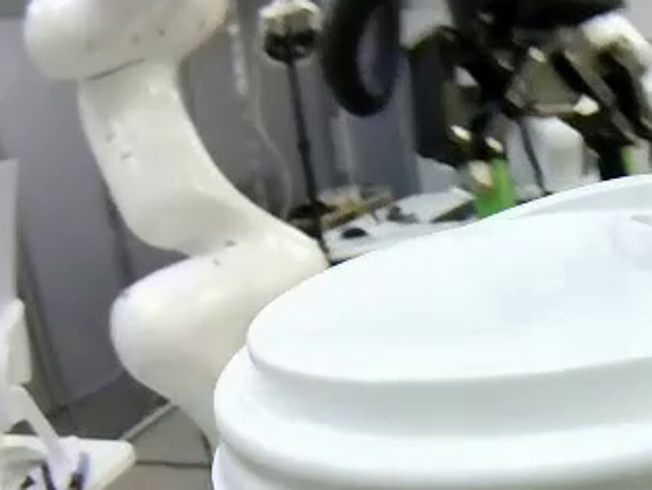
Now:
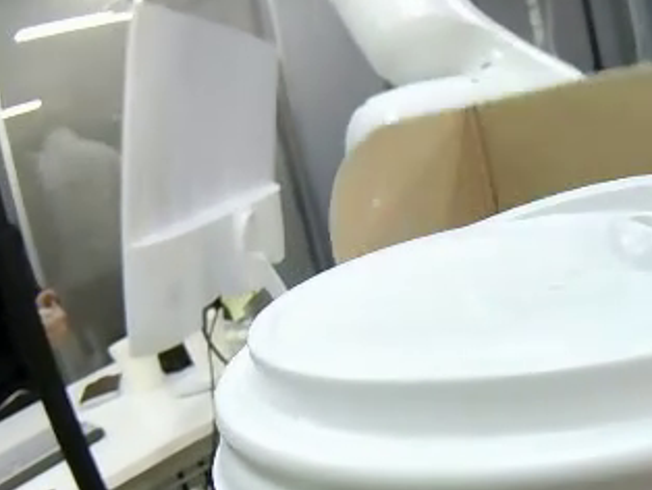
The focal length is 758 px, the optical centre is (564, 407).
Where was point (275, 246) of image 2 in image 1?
[24, 368]
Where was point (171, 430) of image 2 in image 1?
out of view
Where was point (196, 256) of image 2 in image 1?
out of view
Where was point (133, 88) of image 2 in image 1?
out of view
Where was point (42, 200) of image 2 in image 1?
out of view
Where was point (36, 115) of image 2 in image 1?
out of view
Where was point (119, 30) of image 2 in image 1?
out of view
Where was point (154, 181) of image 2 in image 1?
out of view
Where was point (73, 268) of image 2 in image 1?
out of view
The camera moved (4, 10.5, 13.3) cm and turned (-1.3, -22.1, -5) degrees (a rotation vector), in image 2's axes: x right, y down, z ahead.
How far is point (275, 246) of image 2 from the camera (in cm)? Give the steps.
Match in image 1: (24, 368)
Lens distortion: too large to triangulate
Depth ≈ 114.0 cm
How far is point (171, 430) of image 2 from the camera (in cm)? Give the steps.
Match in image 1: out of view, so can't triangulate
Depth ≈ 81.3 cm
